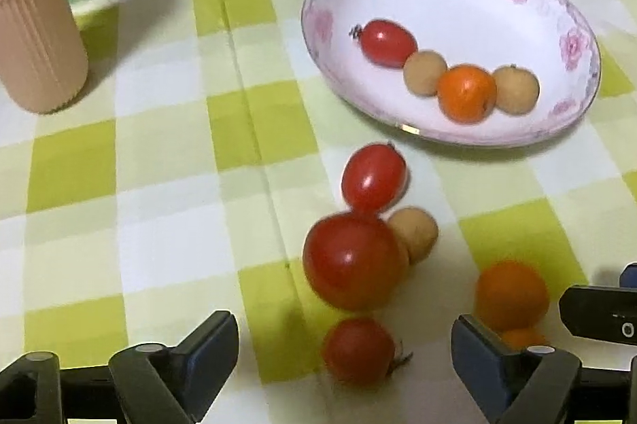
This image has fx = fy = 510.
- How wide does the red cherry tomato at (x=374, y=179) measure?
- Roughly 3.4 cm.
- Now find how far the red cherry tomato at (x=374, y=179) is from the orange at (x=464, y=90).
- Roughly 7.0 cm.
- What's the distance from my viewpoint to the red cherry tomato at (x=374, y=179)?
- Roughly 23.6 cm.
